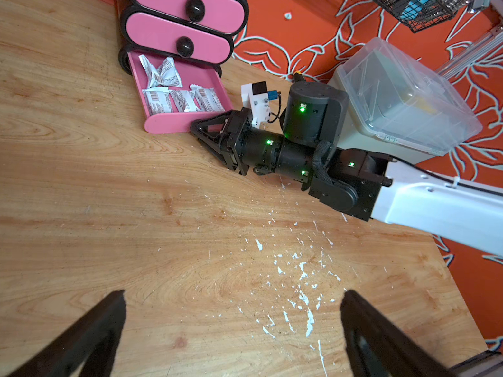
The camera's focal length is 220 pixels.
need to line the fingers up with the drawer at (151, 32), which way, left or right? Left.
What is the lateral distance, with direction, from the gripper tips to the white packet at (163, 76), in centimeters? Left: 12.2 cm.
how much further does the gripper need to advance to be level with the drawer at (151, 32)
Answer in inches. 13.5 in.
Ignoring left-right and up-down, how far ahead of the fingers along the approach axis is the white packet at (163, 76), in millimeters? 374 mm.
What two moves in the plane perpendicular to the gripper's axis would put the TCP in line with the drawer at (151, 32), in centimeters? Left: 12.6 cm, then up: 12.8 cm.
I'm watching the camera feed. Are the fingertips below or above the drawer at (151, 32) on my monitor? Below.
